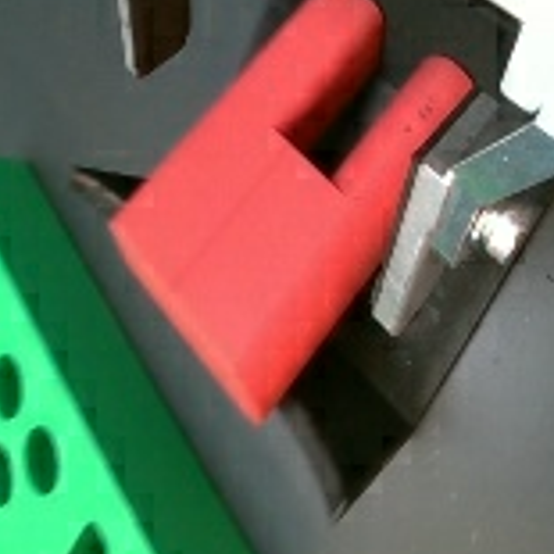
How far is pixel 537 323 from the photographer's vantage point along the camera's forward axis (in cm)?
19.1

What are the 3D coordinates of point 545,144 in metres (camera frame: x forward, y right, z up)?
(0.100, 0.046, 0.017)

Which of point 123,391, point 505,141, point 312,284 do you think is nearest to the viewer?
point 505,141

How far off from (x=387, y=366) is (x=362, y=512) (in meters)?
0.047

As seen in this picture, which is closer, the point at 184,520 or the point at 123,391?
the point at 184,520

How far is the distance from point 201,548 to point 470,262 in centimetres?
13.1

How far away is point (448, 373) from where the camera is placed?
20.3 cm

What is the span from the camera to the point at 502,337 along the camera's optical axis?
19.6cm

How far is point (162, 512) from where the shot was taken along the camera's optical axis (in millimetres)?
220

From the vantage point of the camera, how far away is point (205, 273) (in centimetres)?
15.5

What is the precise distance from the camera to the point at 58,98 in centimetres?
29.1

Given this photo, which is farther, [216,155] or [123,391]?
[123,391]

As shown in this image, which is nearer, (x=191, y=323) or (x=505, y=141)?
(x=505, y=141)

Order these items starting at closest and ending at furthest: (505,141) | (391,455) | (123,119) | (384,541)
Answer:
(505,141)
(391,455)
(384,541)
(123,119)

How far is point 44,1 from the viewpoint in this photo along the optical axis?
0.294 m

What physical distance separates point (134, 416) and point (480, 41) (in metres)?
0.173

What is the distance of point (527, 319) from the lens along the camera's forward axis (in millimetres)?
193

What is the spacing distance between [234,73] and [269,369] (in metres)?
0.126

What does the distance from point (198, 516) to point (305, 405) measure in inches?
3.64

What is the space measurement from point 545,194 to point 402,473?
0.089 m

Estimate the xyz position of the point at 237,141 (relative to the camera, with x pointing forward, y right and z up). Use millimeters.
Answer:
(170, -12, 31)

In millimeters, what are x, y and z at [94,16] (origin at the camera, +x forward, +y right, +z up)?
(278, -93, 100)

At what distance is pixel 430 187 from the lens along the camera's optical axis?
11.2 centimetres
